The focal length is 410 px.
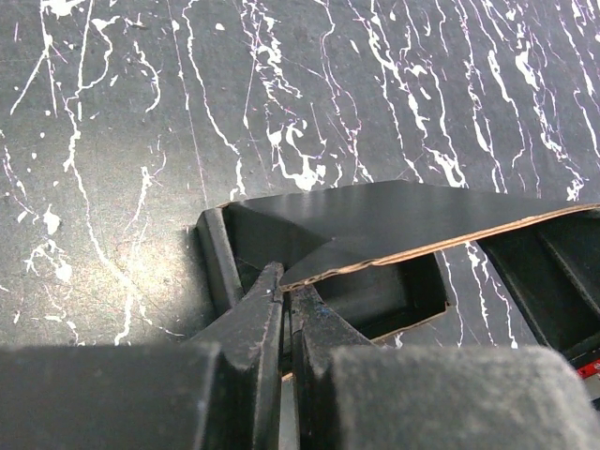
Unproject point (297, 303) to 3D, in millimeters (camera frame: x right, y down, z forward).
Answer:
(-1, 21, 108)

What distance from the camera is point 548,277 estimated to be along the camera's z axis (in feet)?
0.544

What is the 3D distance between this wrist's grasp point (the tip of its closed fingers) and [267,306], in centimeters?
4.5

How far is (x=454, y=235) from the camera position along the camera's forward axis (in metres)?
0.134

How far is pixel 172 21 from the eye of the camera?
0.225 meters

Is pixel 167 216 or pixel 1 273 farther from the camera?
pixel 167 216

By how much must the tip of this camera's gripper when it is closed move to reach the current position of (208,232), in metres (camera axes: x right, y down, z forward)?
(-0.039, -0.016, 0.044)

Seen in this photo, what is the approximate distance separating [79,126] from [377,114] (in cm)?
18.8

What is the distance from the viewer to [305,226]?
15.6 cm

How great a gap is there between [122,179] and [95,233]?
0.095ft

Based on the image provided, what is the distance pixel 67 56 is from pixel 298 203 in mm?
132

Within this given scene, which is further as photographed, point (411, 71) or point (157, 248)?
point (411, 71)

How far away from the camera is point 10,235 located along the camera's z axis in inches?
6.38

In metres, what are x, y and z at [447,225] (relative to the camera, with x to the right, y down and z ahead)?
(0.054, 0.000, 0.148)

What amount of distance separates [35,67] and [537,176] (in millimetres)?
385

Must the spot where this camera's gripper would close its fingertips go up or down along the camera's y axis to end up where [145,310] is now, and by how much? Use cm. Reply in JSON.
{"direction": "down", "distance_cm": 1.9}

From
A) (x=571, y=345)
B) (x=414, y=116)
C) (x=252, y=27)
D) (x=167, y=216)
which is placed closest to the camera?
(x=571, y=345)

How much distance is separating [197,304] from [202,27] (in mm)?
158

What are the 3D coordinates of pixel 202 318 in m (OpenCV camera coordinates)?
(-0.047, 0.044, 0.192)

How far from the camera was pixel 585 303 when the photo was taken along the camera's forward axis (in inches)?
6.03

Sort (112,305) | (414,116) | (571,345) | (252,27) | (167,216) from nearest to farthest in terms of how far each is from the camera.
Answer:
1. (571,345)
2. (112,305)
3. (167,216)
4. (252,27)
5. (414,116)

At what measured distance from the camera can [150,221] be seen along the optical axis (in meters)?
0.191

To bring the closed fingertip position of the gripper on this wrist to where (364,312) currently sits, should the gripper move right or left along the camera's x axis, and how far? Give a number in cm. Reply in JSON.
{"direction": "right", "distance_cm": 4.1}

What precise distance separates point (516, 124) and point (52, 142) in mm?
369

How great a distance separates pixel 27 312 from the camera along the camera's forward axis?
158 mm

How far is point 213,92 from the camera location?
8.88 inches
